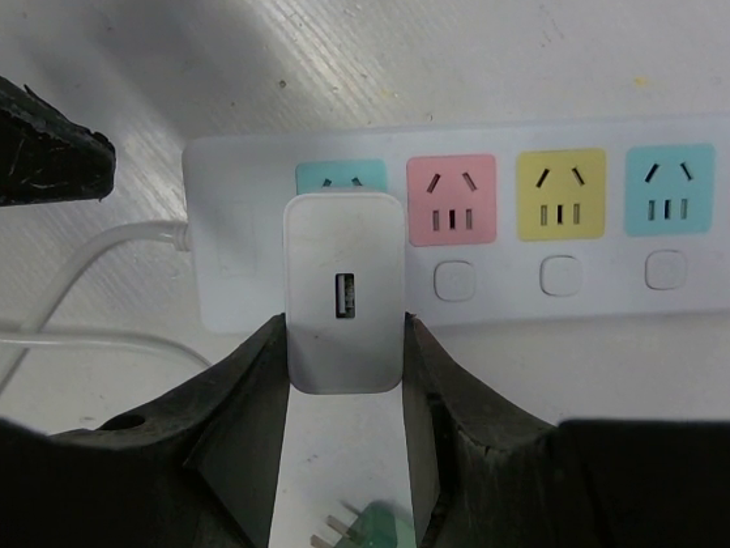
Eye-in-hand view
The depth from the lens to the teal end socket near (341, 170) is 19.4cm.
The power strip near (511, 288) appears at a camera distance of 20.2cm.
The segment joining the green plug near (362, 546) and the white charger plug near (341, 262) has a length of 15.9cm.
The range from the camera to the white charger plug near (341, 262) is 13.4cm.
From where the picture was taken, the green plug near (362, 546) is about 23.1cm away.
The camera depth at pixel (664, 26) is 21.3cm.
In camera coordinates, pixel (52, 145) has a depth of 9.1cm.
